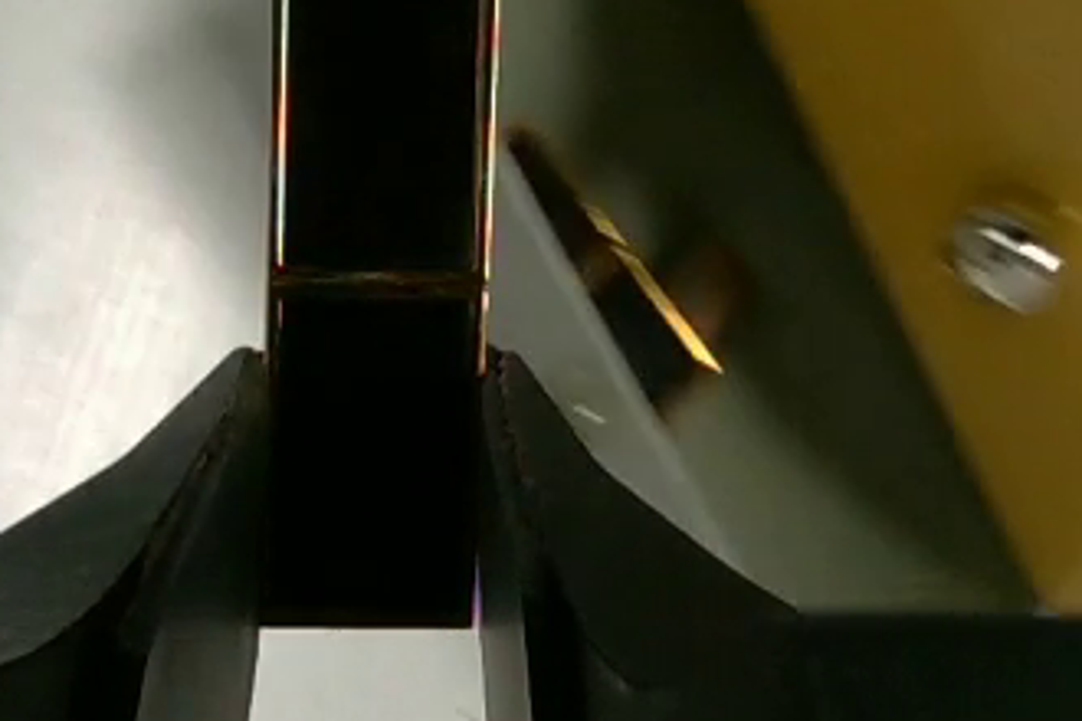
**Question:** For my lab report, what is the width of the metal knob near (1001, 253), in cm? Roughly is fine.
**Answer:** Probably around 2 centimeters.

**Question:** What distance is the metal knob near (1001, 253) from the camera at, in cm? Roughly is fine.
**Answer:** It's about 24 centimeters away.

